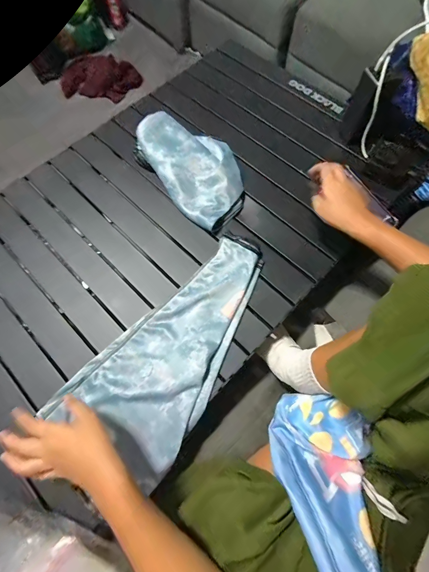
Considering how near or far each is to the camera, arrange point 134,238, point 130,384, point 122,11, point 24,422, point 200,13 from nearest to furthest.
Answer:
1. point 24,422
2. point 130,384
3. point 134,238
4. point 200,13
5. point 122,11

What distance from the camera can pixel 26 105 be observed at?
127.9 cm

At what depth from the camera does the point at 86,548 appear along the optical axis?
36.8 centimetres

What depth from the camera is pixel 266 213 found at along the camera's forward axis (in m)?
0.553

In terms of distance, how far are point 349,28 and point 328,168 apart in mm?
924

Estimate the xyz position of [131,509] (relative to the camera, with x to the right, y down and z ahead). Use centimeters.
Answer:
(-8.6, 23.0, 28.9)

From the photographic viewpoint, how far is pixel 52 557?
0.354 m

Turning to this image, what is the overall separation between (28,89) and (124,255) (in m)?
1.383

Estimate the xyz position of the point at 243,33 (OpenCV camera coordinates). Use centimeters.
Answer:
(11.9, -101.9, 113.5)

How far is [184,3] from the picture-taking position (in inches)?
45.71

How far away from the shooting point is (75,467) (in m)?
0.304

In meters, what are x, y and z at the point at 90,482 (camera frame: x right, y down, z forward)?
(-0.134, 0.211, 0.303)

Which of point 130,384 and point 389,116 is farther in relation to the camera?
point 389,116

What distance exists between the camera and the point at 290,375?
470 mm

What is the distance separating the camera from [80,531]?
1.210 ft

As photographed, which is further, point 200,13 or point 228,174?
point 200,13

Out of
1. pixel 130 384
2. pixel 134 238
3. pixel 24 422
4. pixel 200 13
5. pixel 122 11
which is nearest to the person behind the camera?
pixel 24 422

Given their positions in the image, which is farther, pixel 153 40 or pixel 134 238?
pixel 153 40

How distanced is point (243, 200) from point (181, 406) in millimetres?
394

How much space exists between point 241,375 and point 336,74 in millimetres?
1176

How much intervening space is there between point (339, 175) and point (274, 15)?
4.076 feet

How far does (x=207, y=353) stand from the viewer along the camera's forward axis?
1.467 ft

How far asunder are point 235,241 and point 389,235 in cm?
23.7
